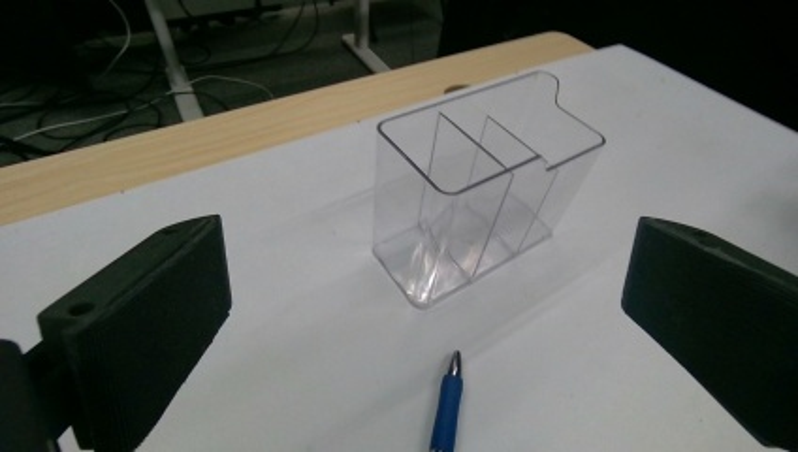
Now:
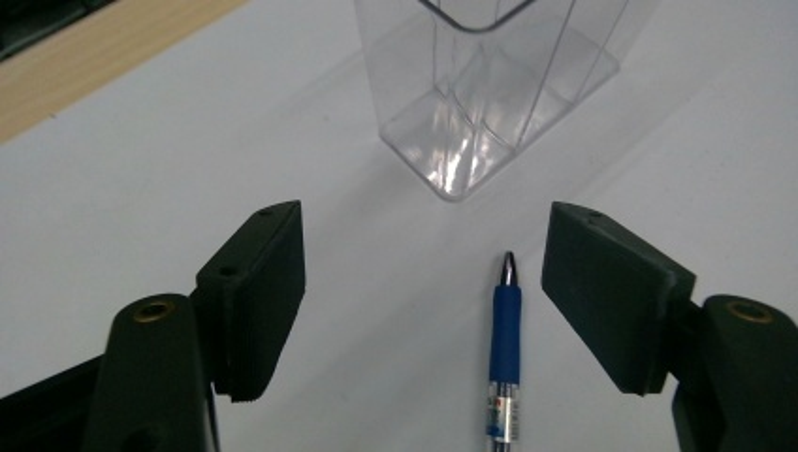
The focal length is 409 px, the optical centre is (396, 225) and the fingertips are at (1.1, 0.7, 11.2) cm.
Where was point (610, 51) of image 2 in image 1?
[544, 221]
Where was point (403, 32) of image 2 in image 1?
[401, 183]
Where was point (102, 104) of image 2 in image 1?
[163, 190]
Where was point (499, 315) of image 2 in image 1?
[444, 398]
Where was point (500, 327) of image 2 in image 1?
[443, 407]
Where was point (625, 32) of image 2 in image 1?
[553, 209]
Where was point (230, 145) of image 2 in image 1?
[254, 240]
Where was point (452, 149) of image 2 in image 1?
[424, 270]
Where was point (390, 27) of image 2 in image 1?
[395, 181]
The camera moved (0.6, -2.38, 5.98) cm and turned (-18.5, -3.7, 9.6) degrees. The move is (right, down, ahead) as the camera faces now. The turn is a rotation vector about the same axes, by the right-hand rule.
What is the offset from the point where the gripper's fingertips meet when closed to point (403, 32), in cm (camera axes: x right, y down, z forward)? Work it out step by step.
Match in image 1: (401, 183)
Lens distortion: small, but there's too little parallax to triangulate reliably
Depth ≈ 13.1 cm
Right of the camera = (x − centre x) × depth / focal length = (403 − 396) × 13.1 / 409 = 0.2 cm
Down from the camera = (y − centre y) × depth / focal length = (32 − 225) × 13.1 / 409 = -6.2 cm
Offset = (right, down, depth) − fingertips = (0.2, -6.2, 13.1) − (1.1, 0.7, 11.2) = (-0.9, -6.9, 1.9) cm
Would the fingertips close on that exact spot? no
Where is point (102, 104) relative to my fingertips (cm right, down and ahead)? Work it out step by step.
Match in image 1: (163, 190)
Lens distortion: small
Without the rotation = (163, 190) rotated by (18.5, 3.7, -9.6) degrees = (169, 93)
Disparity in x = 169 − 102 = 67 px
Pixels from centre = 169 − 396 = -227 px
Depth = (focal length × move right − pixels from centre × move ahead) / disparity = (409 × 0.6 − (-227) × 5.98) / 67 = (245.4 − (-1357.46)) / 67 = 1602.86 / 67 = 23.9 cm
Right of the camera ≈ -17.4 cm
Down from the camera ≈ -7.1 cm
Offset = (right, down, depth) − fingertips = (-17.4, -7.1, 23.9) − (1.1, 0.7, 11.2) = (-18.5, -7.8, 12.7) cm
Would the fingertips close on that exact spot? no
